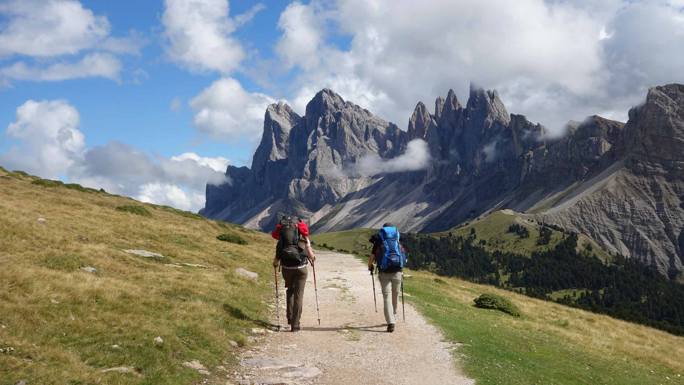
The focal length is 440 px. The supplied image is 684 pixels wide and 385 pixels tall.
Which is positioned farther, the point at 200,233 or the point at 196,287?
the point at 200,233

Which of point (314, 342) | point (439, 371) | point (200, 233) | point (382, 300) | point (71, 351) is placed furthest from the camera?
point (200, 233)

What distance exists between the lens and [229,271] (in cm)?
2553

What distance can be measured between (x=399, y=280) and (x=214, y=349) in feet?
24.0

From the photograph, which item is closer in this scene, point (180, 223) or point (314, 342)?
point (314, 342)

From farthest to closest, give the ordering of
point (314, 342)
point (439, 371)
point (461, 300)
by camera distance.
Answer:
point (461, 300)
point (314, 342)
point (439, 371)

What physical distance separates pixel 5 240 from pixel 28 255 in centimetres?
205

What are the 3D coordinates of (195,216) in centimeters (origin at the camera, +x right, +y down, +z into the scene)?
(-2074, 335, 6297)

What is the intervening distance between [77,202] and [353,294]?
2703 cm

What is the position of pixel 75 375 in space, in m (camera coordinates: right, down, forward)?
(-5.39, 3.71, 8.97)

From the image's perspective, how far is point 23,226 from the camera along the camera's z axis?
69.0 feet

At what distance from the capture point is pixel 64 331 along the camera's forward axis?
11.0m

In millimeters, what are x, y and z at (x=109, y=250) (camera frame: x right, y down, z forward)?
(-11311, 2837, 21609)

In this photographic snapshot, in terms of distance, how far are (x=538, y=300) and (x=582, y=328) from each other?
50.6ft

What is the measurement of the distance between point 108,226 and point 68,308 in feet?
61.2

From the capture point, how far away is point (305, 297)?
2273 centimetres

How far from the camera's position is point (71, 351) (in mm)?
10078

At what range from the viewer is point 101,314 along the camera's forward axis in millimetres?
12477

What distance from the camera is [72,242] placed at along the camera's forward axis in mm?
21266

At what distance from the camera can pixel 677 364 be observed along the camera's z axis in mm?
20562

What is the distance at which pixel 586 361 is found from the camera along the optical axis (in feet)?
53.0

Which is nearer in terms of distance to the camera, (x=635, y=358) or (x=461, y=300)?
(x=635, y=358)

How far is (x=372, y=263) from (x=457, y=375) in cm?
554
